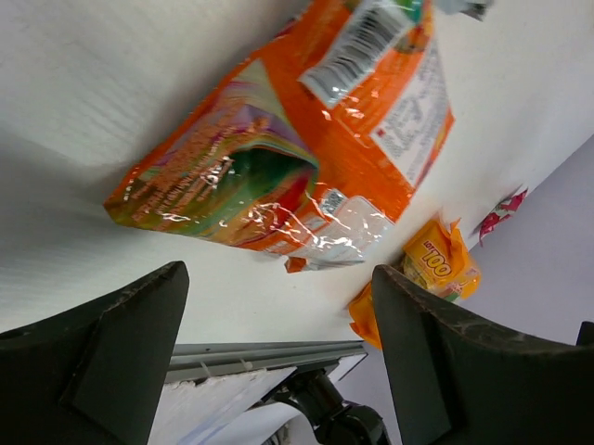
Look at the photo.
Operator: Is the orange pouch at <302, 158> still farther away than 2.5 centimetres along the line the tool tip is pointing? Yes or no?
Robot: no
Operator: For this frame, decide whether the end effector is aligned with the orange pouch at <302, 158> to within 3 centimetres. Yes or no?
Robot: no
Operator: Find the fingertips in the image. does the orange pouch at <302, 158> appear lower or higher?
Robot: higher
